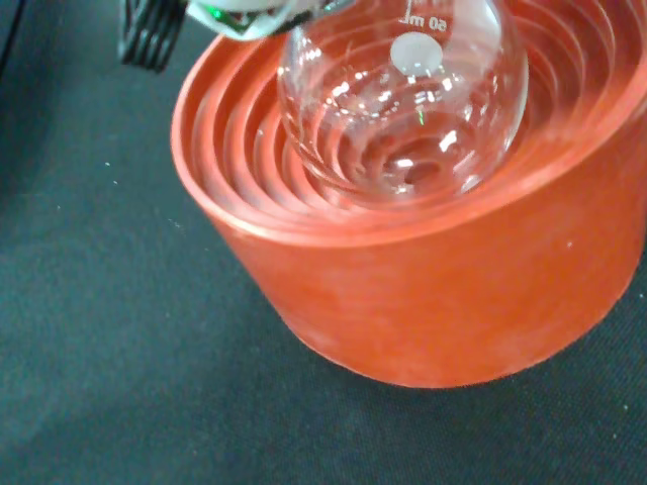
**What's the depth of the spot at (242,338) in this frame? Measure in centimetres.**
15.2 centimetres

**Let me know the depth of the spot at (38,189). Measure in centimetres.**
22.3 centimetres

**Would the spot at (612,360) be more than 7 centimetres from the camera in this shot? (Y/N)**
Y

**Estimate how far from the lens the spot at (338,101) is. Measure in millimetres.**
125 millimetres

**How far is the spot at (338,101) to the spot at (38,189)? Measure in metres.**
0.144 metres

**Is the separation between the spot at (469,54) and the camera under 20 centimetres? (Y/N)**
Y

